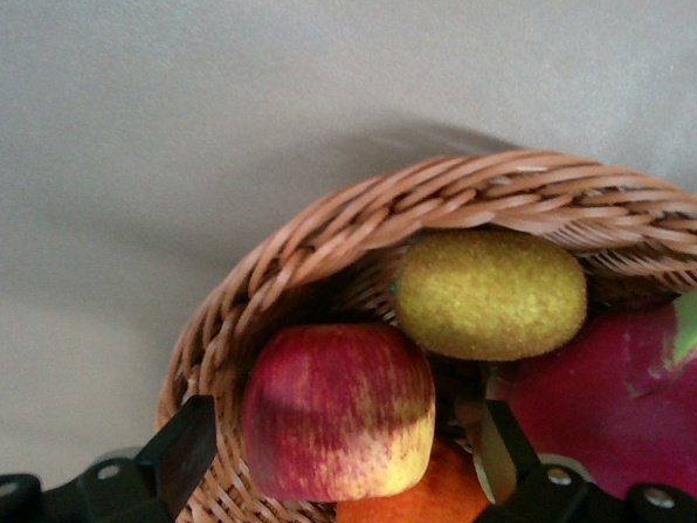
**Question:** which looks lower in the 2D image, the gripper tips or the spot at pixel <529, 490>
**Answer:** the spot at pixel <529, 490>

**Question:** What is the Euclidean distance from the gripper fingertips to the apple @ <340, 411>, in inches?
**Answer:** 1.1 in

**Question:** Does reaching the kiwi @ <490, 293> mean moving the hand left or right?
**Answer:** right

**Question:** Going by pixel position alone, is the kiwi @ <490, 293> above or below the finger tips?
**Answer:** above

